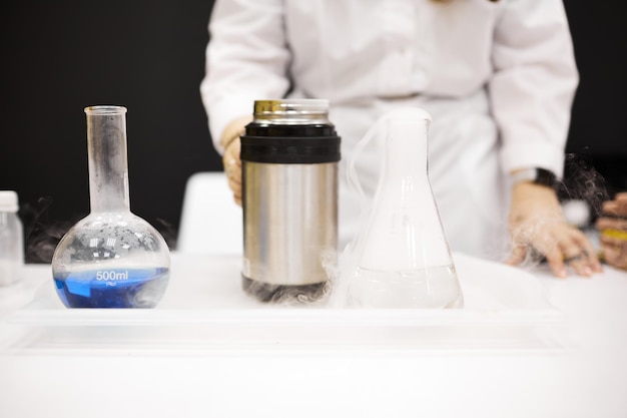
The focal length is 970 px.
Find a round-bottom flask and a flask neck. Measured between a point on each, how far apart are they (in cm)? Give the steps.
Round-bottom flask: at (110, 233), depth ≈ 86.4 cm
Flask neck: at (107, 158), depth ≈ 86.4 cm
Gap across the image ≈ 6.6 cm
Depth gap = 86.4 - 86.4 = 0.0 cm
Distance = √(gap across the image² + depth gap²) = √(6.6² + 0.0²) = 6.6 cm
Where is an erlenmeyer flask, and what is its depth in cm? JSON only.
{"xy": [402, 227], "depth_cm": 86.4}
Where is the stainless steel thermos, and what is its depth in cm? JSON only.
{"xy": [288, 199], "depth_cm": 90.2}
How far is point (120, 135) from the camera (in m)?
0.863
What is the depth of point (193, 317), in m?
0.829
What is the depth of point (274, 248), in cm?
90.9
